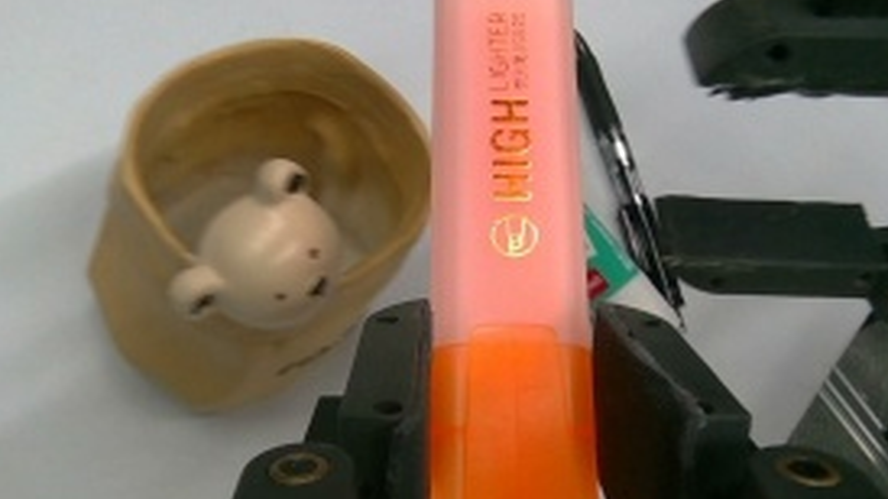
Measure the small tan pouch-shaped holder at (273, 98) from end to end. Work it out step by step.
True size ≈ 10.2 cm
Edges: (134, 365), (361, 61)
Size in pixels = √((361 - 134)² + (365 - 61)²) = 379 px
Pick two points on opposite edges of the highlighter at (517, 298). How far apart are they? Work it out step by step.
True size ≈ 2.1 cm
Edges: (432, 298), (584, 298)
Size in pixels = 584 - 432 = 152 px
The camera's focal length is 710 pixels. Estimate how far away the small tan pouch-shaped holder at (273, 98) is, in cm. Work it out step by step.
Depth = focal length · true size / size in pixels = 710 · 10.2 / 379 = 19.1 cm
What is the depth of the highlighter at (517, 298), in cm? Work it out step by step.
Depth = focal length · true size / size in pixels = 710 · 2.1 / 152 = 9.8 cm
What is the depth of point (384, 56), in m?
0.287
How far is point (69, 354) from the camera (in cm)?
20.5
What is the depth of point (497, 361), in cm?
9.4
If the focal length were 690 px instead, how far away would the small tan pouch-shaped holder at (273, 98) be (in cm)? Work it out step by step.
Depth = focal length · true size / size in pixels = 690 · 10.2 / 379 = 18.6 cm
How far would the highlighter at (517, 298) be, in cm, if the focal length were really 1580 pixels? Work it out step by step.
Depth = focal length · true size / size in pixels = 1580 · 2.1 / 152 = 21.8 cm
